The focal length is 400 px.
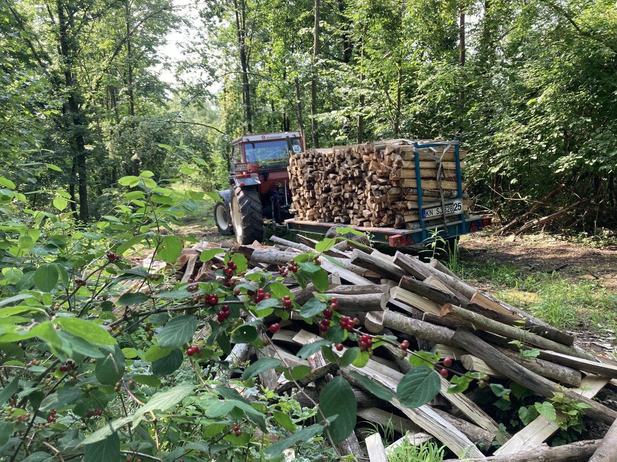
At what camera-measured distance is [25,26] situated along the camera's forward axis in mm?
11641

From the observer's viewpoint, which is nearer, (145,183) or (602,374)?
(145,183)

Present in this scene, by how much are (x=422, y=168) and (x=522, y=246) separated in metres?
3.31

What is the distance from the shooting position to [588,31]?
291 inches

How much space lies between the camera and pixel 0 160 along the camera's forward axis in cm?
520

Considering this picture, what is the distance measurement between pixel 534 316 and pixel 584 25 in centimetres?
650

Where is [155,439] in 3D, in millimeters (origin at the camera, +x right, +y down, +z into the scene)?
(-532, 728, 1404)

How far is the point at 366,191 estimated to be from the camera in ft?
22.0

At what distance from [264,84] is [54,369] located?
17440 mm

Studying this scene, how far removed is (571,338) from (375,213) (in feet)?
12.4

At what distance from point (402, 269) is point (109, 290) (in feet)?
8.31

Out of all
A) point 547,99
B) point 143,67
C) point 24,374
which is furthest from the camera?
point 143,67

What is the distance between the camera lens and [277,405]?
2338 millimetres

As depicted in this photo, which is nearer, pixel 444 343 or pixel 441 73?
pixel 444 343

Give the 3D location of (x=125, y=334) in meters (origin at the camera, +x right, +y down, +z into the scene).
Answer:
(-0.59, 0.34, 1.31)

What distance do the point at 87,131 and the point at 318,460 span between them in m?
17.1

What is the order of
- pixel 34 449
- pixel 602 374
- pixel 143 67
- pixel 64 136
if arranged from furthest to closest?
pixel 143 67
pixel 64 136
pixel 602 374
pixel 34 449

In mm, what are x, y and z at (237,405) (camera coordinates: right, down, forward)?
(-151, 373, 862)

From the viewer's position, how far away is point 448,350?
9.64 feet

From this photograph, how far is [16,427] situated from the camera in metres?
1.05

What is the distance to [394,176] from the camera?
609 cm

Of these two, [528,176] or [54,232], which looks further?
[528,176]

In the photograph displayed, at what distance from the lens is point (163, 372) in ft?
3.69
